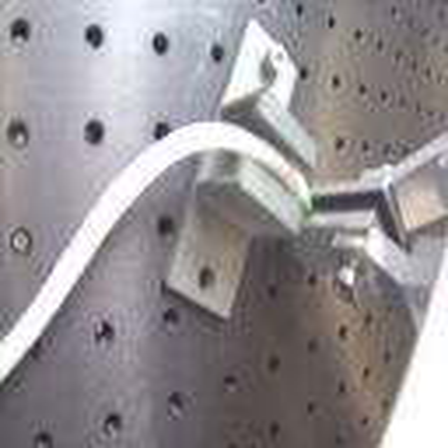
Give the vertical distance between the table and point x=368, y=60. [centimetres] 0.0 cm
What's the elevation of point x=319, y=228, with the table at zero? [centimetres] 3.3 cm
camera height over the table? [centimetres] 11.2 cm
